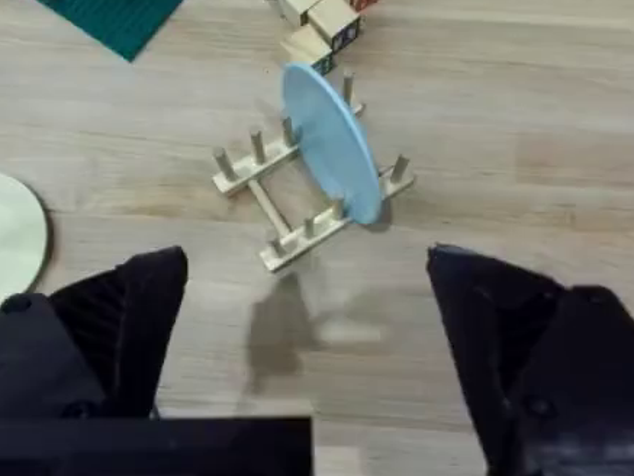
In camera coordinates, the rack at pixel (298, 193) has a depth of 0.40 meters.
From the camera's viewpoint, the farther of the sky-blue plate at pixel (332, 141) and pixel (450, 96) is pixel (450, 96).
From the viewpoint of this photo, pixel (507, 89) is 0.42 meters away.
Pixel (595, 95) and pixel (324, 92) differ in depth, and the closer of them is pixel (324, 92).
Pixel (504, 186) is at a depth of 0.41 meters.
